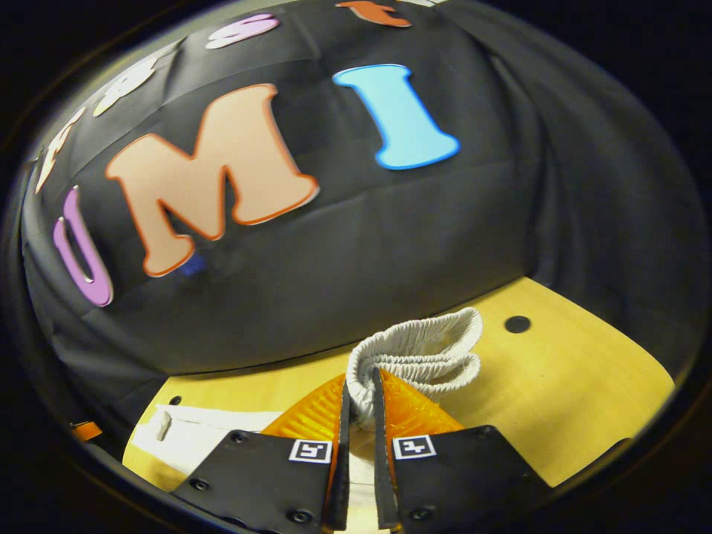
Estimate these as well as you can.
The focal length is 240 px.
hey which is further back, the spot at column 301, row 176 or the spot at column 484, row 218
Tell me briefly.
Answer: The spot at column 484, row 218.
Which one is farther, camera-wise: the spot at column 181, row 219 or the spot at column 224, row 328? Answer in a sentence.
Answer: It's the spot at column 224, row 328.
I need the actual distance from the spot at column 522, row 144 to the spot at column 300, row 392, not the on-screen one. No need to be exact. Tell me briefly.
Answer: approx 801 mm
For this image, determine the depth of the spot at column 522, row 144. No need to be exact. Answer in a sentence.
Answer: I'd estimate 386 mm.
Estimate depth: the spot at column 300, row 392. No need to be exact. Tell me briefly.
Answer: 407 mm.
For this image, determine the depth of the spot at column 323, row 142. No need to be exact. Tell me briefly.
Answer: Roughly 362 mm from the viewpoint.
